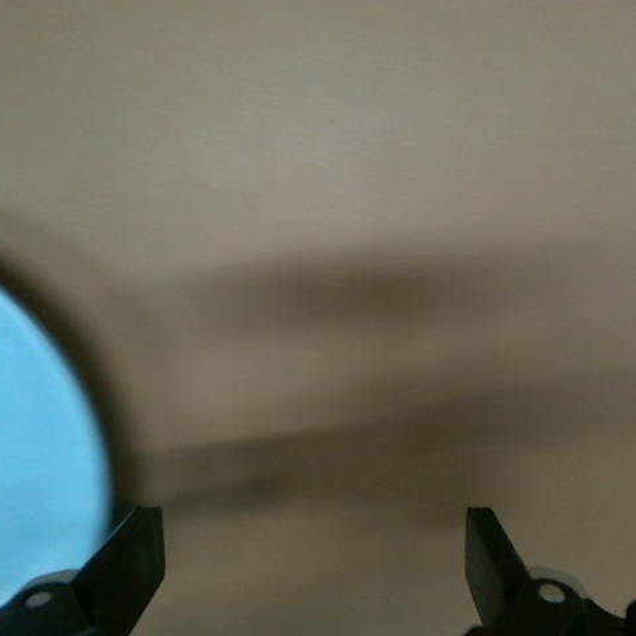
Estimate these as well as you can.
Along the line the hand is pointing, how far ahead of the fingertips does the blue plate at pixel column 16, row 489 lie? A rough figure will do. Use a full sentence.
The approach-axis offset between the TCP and the blue plate at pixel column 16, row 489 is 4 centimeters.

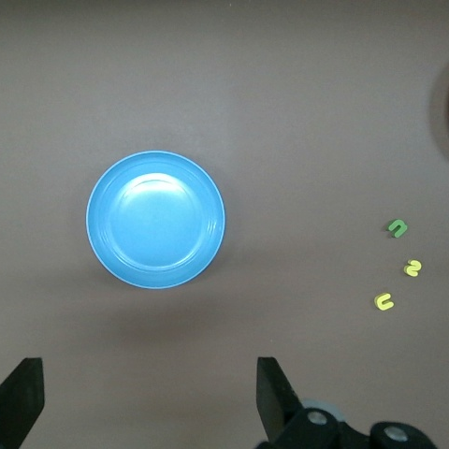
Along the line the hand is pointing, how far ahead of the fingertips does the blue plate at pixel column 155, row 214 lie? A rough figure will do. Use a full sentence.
The approach-axis offset between the TCP and the blue plate at pixel column 155, row 214 is 37 centimeters.

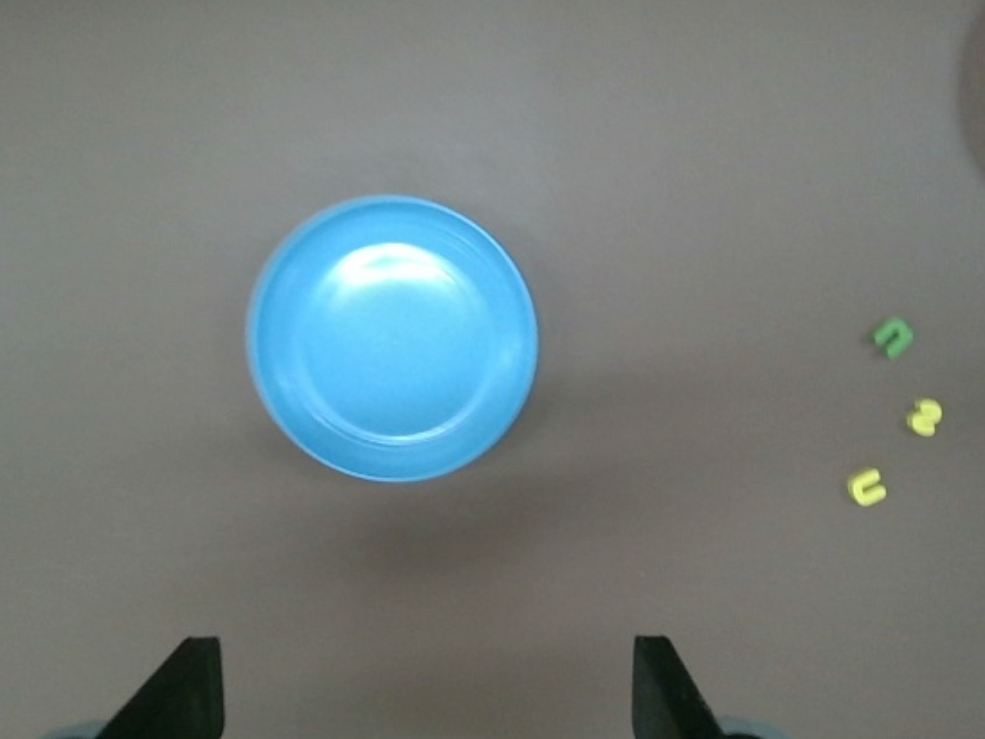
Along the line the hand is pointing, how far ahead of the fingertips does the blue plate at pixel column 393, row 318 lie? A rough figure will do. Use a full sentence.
The approach-axis offset between the TCP and the blue plate at pixel column 393, row 318 is 34 centimeters.

